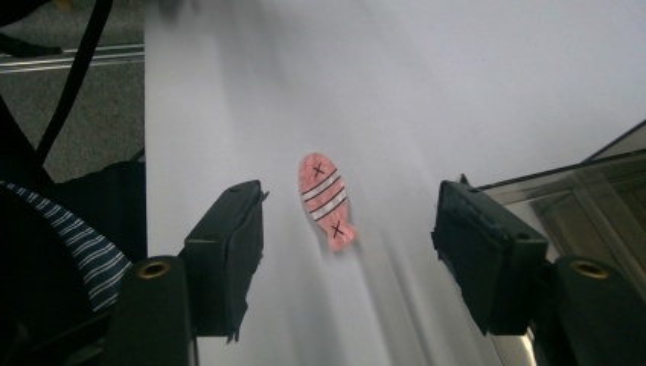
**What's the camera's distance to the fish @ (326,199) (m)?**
0.168 m

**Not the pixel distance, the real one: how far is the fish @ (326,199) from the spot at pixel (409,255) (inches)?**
2.0 in

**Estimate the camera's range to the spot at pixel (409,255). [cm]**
16.7 cm

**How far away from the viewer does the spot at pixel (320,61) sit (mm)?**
226 mm

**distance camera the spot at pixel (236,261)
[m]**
0.075 m

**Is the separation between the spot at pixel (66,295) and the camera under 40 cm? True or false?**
true

